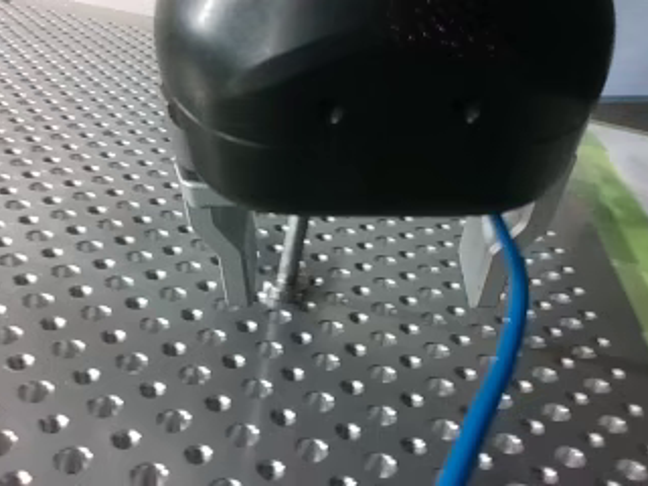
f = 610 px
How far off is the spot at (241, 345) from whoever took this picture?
The depth is 21cm.
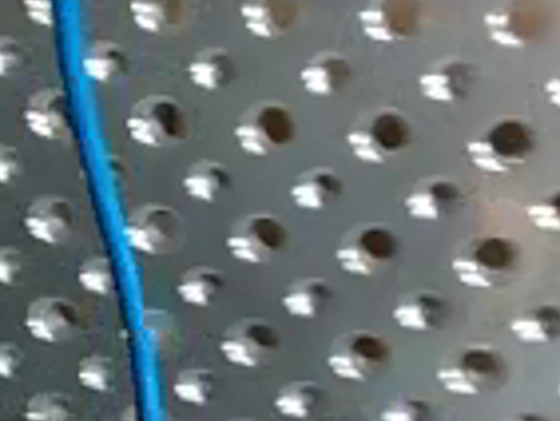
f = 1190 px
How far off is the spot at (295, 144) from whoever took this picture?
The depth is 21cm.
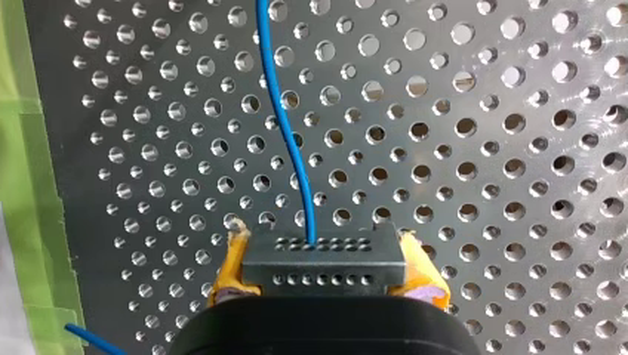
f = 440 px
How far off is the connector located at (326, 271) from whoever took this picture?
The depth is 11cm.
